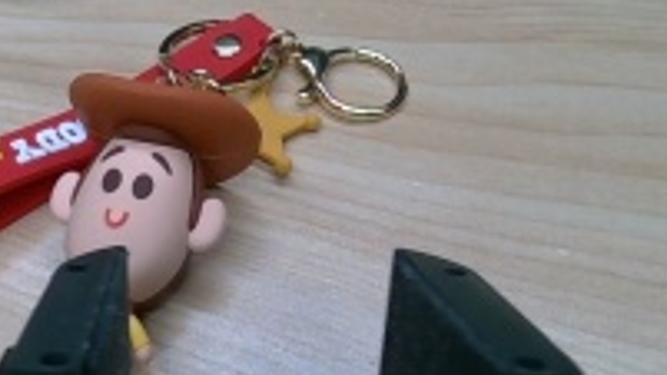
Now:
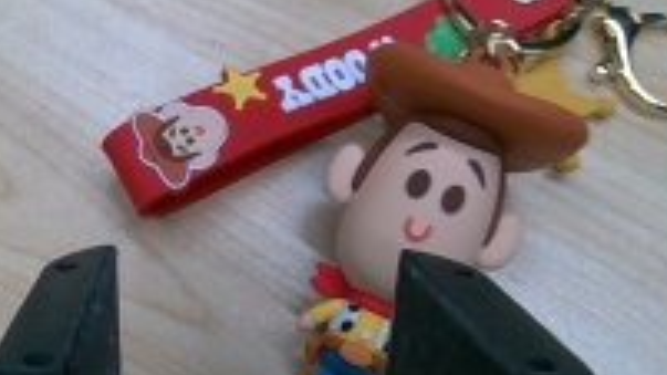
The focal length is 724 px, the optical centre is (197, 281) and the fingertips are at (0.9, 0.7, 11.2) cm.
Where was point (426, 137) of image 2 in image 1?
[117, 144]
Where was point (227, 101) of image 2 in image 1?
out of view
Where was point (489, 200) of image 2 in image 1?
[182, 187]
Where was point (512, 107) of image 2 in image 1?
[182, 103]
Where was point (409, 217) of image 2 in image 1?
[107, 209]
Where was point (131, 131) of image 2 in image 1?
out of view
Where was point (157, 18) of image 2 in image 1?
out of view
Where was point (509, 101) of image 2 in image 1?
[172, 97]
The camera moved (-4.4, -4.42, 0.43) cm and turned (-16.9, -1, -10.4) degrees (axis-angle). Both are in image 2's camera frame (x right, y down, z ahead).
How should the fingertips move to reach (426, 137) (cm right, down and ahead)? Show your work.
Match in image 1: (117, 144)
Lens distortion: small
With the camera's turn undone = (117, 144) rotated by (16.9, 1, 10.4) degrees = (171, -109)
Parallax in x = 171 − 426 = -255 px
Pixels from centre = 171 − 197 = -26 px
Depth = (focal length × move right − pixels from centre × move ahead) / parallax = (724 × (-4.4) − (-26) × 0.43) / (-255) = (-3185.6 − (-11.18)) / (-255) = -3174.42 / (-255) = 12.4 cm
Right of the camera = (x − centre x) × depth / focal length = (426 − 197) × 12.4 / 724 = 3.9 cm
Down from the camera = (y − centre y) × depth / focal length = (137 − 281) × 12.4 / 724 = -2.5 cm
Offset = (right, down, depth) − fingertips = (3.9, -2.5, 12.4) − (0.9, 0.7, 11.2) = (3.0, -3.2, 1.2) cm
Between the fingers? no
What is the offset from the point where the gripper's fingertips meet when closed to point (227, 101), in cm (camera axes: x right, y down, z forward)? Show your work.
Match in image 1: out of view, so can't triangulate
Depth by eye ≈ 13.9 cm
Right of the camera = (x − centre x) × depth / focal length = (227 − 197) × 13.9 / 724 = 0.6 cm
Down from the camera = (y − centre y) × depth / focal length = (101 − 281) × 13.9 / 724 = -3.5 cm
Offset = (right, down, depth) − fingertips = (0.6, -3.5, 13.9) − (0.9, 0.7, 11.2) = (-0.3, -4.2, 2.7) cm
Between the fingers? no
